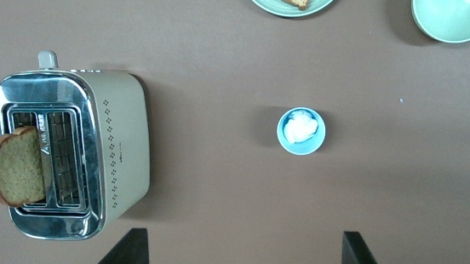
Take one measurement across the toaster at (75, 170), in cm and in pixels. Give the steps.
True size ~ 25.2 cm
Edge pixels: (67, 70), (81, 238)
Size in the image = sqrt((81 - 67)**2 + (238 - 70)**2) = 169 px
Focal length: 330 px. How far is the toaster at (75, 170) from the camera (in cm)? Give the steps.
Depth = focal length * true size / size in the image = 330 * 25.2 / 169 = 49.2 cm
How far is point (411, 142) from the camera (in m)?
0.59
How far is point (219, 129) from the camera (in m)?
0.62
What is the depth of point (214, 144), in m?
0.63
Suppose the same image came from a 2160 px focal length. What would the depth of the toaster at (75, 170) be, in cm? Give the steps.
Depth = focal length * true size / size in the image = 2160 * 25.2 / 169 = 322.1 cm
